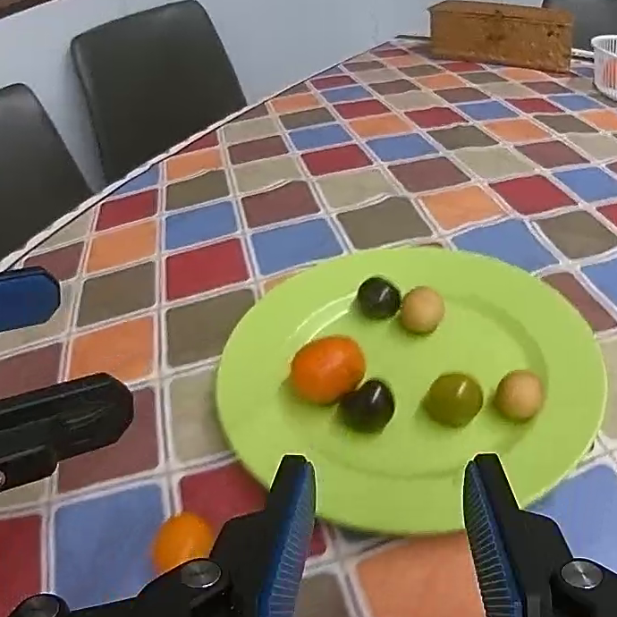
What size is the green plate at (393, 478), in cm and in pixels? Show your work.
Physical size: about 21.4 cm
Opposite edges: (216, 391), (605, 391)
Size in pixels = 605 - 216 = 389 px
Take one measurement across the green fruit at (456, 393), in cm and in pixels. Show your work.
Physical size: about 2.8 cm
Opposite edges: (442, 423), (466, 374)
Size in pixels = sqrt((466 - 442)^2 + (423 - 374)^2) = 55 px
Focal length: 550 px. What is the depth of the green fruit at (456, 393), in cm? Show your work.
Distance from the camera = focal length * physical size / size in pixels = 550 * 2.8 / 55 = 28.0 cm
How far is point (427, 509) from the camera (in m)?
0.238
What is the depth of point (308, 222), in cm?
46.9
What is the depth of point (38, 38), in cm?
79.7
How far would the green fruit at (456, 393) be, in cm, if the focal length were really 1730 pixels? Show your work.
Distance from the camera = focal length * physical size / size in pixels = 1730 * 2.8 / 55 = 88.1 cm
